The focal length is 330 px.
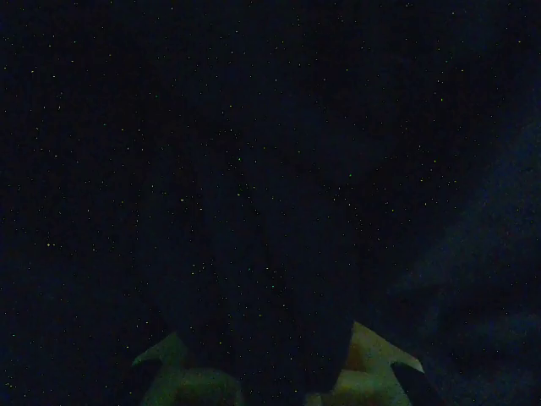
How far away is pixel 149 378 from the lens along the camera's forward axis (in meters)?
0.06

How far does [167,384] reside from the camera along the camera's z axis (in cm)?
5.6

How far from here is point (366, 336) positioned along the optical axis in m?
0.07

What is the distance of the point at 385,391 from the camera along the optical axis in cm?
5.4

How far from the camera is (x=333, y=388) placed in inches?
2.25

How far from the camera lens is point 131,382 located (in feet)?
0.18

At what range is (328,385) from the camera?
57 millimetres

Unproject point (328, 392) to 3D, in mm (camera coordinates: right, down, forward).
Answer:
(10, 34, 58)

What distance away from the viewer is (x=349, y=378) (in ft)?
0.19

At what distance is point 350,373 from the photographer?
0.191 ft
